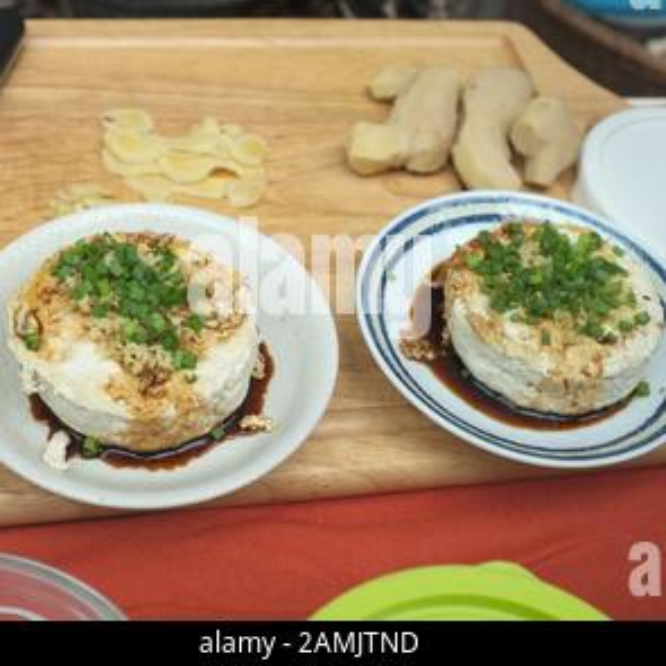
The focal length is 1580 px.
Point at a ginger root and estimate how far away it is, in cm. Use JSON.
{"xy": [491, 127], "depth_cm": 83.5}
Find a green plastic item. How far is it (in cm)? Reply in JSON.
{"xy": [459, 597], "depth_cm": 59.9}
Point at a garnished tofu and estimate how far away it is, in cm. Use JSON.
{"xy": [136, 339], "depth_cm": 64.7}
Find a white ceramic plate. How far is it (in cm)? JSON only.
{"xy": [127, 486], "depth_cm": 63.2}
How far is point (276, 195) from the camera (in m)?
0.806
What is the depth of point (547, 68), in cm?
90.4
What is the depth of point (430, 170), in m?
0.827
